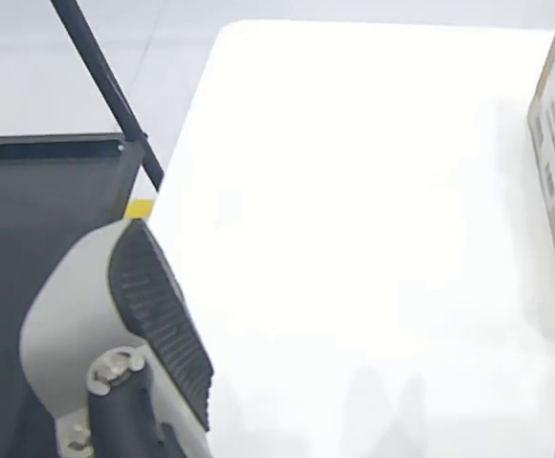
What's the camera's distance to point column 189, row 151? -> 40.7 cm
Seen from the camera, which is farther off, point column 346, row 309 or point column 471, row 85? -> Point column 471, row 85
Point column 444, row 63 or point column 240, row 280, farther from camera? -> Point column 444, row 63
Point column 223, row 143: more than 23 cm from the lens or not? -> Yes
